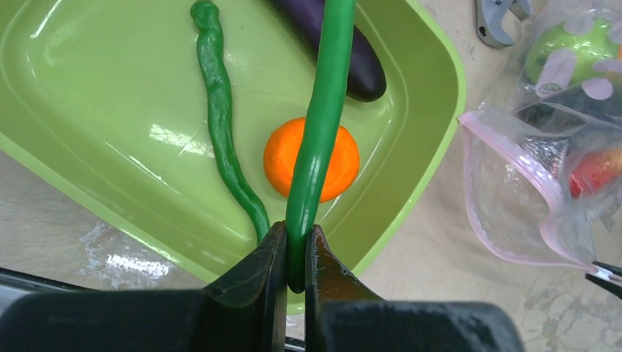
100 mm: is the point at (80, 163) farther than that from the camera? Yes.
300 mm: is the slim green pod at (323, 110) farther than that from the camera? No.
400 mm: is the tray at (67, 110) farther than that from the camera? No.
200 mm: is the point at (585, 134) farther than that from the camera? Yes.
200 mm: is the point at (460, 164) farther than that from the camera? Yes.
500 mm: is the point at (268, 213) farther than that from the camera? No.
